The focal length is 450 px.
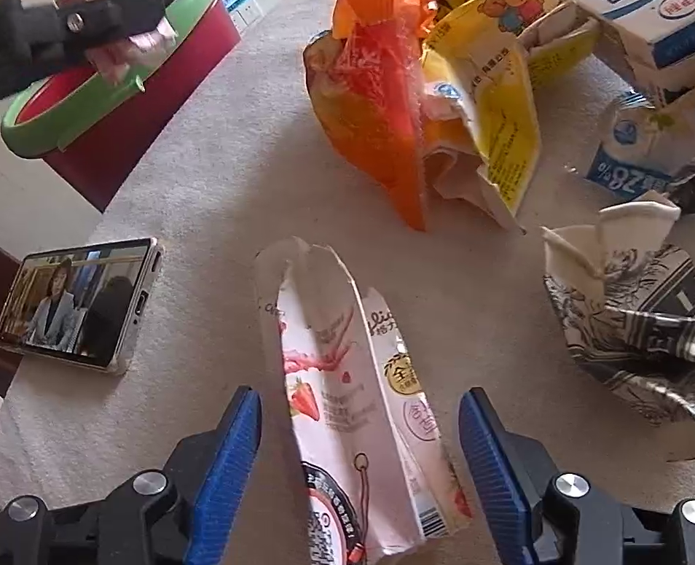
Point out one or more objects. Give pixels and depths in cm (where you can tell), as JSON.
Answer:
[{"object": "crushed paper cup", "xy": [650, 337], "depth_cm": 9.5}, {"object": "flattened pink-and-white strawberry carton", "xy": [358, 431]}, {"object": "crinkled orange plastic bag", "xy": [380, 52], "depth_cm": 12.8}, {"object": "white-and-blue milk carton", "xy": [657, 9], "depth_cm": 11.1}]

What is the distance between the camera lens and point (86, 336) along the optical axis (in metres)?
0.211

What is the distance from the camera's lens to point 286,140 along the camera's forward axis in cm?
23.2

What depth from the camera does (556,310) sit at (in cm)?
11.9

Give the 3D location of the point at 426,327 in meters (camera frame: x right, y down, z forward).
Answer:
(0.028, 0.016, 0.154)

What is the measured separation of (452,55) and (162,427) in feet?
0.664

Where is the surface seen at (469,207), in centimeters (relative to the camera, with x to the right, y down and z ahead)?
(4.8, -3.0, 17.0)

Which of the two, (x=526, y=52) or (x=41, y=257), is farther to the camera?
(x=41, y=257)

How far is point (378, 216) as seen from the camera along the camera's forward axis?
184 mm

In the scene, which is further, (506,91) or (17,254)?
(17,254)

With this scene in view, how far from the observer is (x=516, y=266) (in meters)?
0.152

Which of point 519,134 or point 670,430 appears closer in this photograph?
point 670,430

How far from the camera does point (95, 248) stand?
0.797 feet

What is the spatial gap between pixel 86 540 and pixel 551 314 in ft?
0.476

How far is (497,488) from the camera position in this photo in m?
0.081

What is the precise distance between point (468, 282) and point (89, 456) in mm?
194

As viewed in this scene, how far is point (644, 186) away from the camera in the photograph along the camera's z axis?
0.441 ft

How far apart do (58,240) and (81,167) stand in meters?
1.440
